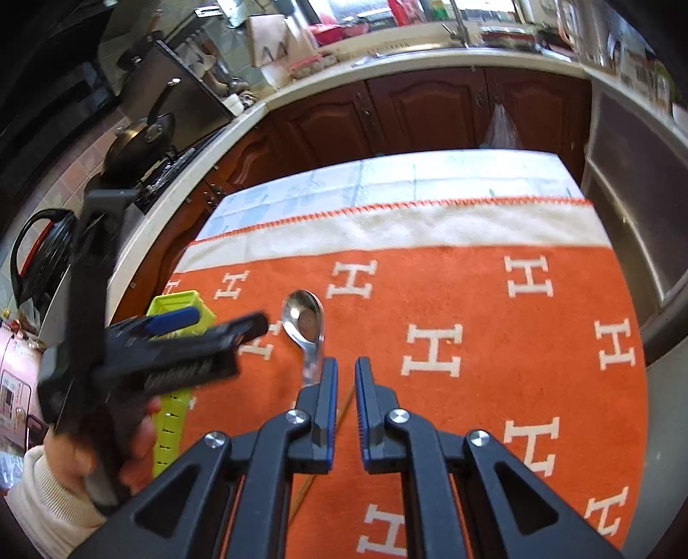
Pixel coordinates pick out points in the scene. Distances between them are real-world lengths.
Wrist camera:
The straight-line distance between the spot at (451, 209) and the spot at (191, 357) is 282 millimetres.
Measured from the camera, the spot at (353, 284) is 259 millimetres away.
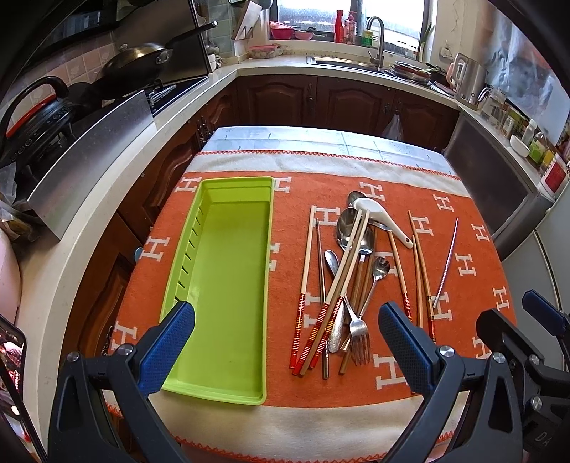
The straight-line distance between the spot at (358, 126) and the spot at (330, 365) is 1022 millimetres.
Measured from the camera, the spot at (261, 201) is 352 millimetres away.
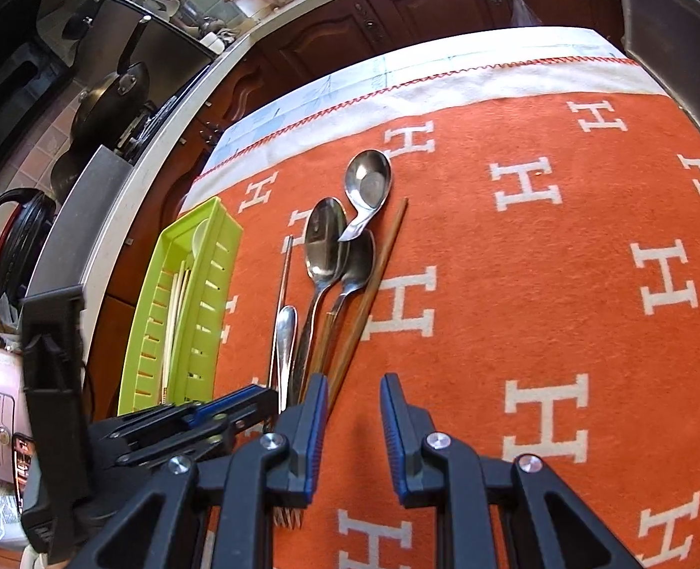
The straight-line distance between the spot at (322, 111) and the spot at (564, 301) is 334 millimetres.
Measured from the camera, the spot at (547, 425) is 115 millimetres away.
